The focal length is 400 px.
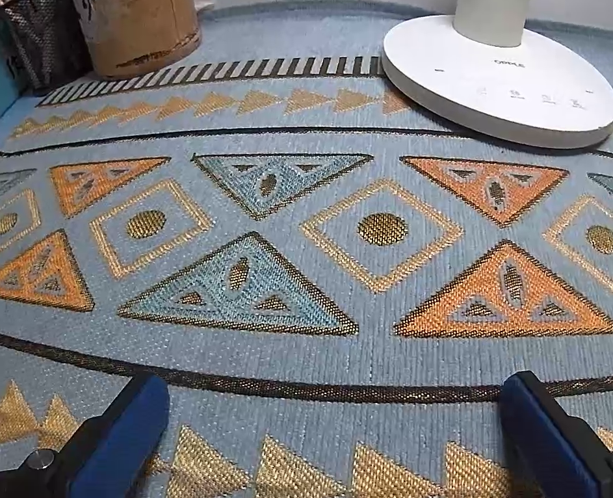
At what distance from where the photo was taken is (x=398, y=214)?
15.5 cm

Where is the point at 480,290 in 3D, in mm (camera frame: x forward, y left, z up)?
(131, -61, -14)

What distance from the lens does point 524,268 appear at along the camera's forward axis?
0.135 metres

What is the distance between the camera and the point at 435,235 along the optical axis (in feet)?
0.484

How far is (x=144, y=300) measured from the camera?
0.458ft

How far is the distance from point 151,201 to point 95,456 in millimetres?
127

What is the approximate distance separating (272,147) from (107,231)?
0.086 meters

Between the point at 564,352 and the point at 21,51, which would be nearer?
the point at 564,352

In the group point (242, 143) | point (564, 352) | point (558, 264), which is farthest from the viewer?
point (242, 143)

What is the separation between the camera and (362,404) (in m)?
0.111

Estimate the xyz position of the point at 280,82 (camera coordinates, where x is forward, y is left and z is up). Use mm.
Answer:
(229, 17, 102)

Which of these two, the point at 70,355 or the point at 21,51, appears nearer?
the point at 70,355

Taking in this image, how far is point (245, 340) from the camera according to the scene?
0.127 m

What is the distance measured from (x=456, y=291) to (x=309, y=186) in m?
0.076

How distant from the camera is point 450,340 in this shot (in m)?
0.121

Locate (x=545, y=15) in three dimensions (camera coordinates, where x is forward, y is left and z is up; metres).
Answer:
(0.251, -0.198, 0.201)

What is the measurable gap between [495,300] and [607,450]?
74 millimetres

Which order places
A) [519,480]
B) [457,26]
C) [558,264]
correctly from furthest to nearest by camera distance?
[457,26] > [558,264] > [519,480]

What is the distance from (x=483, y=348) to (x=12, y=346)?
18.1 cm

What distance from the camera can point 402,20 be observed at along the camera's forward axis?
27.5cm

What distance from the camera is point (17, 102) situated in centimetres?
28.1

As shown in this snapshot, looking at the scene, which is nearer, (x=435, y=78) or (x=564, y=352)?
(x=564, y=352)

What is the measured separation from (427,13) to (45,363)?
0.343 m
